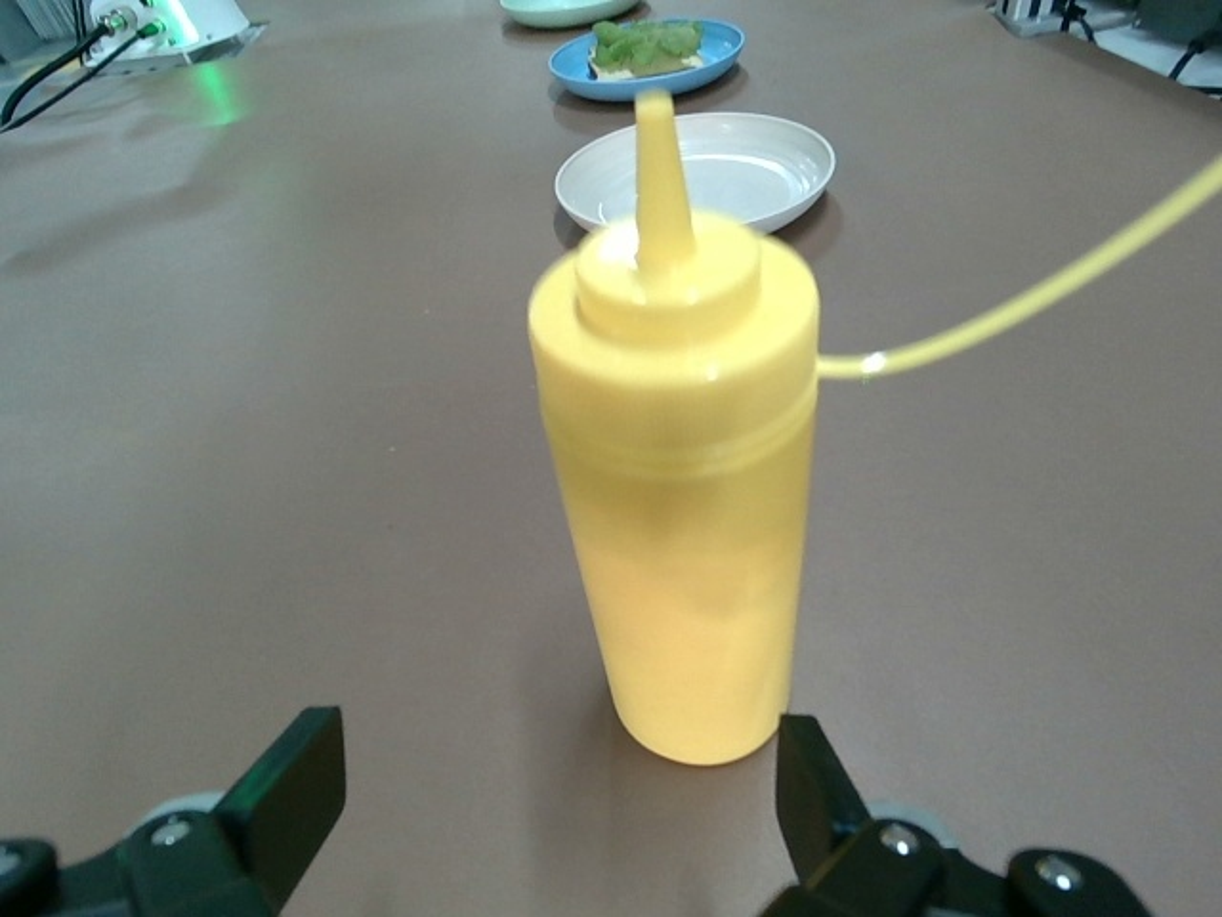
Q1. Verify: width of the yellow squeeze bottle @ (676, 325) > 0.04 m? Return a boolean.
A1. true

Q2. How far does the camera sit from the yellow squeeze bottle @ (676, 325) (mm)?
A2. Roughly 136 mm from the viewpoint.

